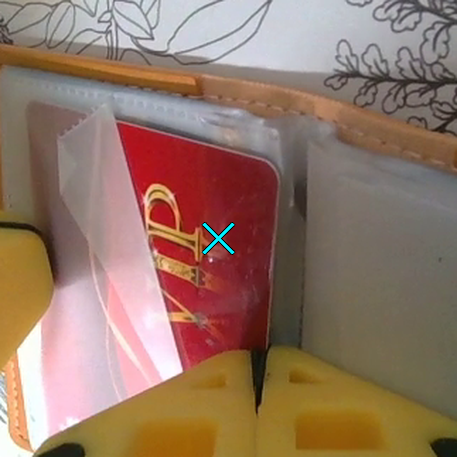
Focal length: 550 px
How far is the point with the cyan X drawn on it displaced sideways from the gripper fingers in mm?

6 millimeters left

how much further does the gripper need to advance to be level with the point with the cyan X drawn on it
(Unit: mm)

5 millimeters

